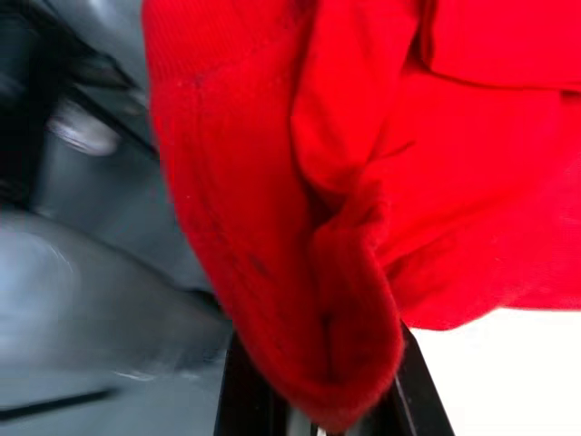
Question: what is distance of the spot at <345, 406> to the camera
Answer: 6.0 cm

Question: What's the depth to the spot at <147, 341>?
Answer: 31.3 cm

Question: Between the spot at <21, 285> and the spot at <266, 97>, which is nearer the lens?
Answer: The spot at <266, 97>

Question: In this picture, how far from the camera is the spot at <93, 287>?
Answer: 25.6 cm

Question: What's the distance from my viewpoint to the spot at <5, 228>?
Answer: 21.7 cm

